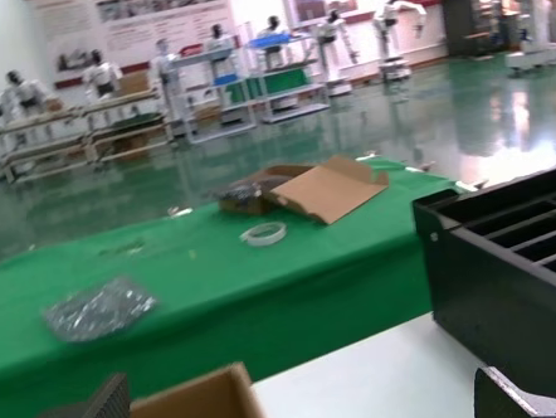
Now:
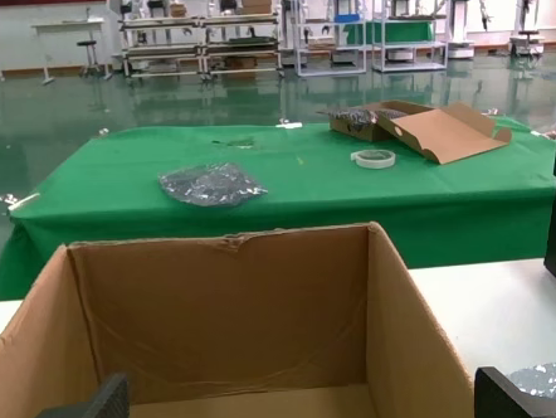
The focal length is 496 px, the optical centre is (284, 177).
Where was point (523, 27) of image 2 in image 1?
[388, 55]
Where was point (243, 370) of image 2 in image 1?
out of view
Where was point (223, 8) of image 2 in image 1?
[100, 93]
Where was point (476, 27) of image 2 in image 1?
[346, 63]
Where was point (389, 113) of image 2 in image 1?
[272, 182]
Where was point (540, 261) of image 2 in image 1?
[429, 316]
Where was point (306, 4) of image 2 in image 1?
[183, 73]
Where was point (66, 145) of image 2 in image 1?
out of view
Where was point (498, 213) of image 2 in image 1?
[391, 261]
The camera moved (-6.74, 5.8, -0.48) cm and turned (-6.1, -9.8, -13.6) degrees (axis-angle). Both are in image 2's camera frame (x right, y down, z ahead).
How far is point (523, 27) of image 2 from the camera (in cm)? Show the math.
Match in image 1: (388, 55)
Lens distortion: small
Without the rotation = (388, 55) rotated by (6.1, 9.8, 13.6) degrees = (520, 30)
Parallax in x = 520 - 523 = -3 px, too small to triangulate
Depth by eye ≈ 666.9 cm
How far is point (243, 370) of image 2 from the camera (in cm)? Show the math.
Match in image 1: out of view, so can't triangulate
Depth by eye ≈ 41.8 cm
